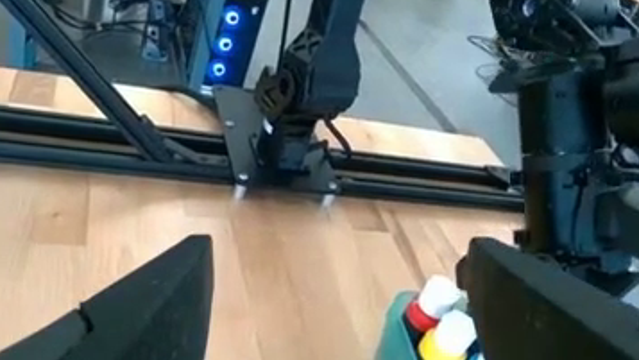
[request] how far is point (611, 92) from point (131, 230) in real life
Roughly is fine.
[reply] 412 mm
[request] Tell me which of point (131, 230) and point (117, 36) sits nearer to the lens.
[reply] point (131, 230)
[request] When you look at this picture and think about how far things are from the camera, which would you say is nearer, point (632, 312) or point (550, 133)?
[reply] point (632, 312)
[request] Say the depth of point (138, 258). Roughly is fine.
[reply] 517 mm
